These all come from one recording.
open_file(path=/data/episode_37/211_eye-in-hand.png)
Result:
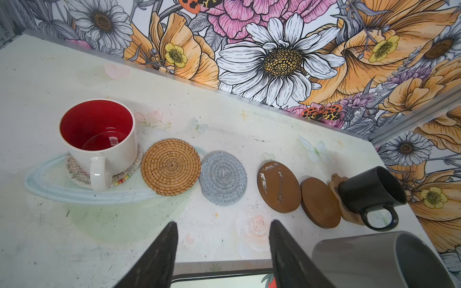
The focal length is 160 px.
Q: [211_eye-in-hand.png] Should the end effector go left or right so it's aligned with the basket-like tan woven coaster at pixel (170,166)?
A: Measured against the claw, the basket-like tan woven coaster at pixel (170,166) lies left.
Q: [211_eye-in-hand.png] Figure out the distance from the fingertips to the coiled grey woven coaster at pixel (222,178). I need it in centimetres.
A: The separation between the fingertips and the coiled grey woven coaster at pixel (222,178) measures 23.8 cm.
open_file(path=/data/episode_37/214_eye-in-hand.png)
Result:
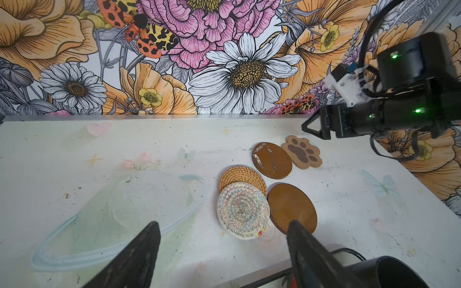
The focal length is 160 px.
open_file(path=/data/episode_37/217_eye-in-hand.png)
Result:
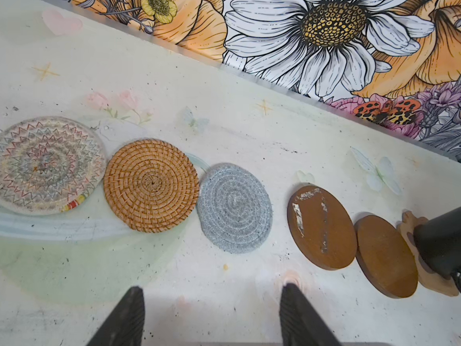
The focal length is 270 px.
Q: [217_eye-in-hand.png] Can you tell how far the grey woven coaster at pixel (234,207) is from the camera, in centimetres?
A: The grey woven coaster at pixel (234,207) has a depth from the camera of 33.4 cm.
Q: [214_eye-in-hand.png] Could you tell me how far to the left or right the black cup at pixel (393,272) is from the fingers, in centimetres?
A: Laterally, the black cup at pixel (393,272) lies away from the gripper tips by 24.7 cm right.
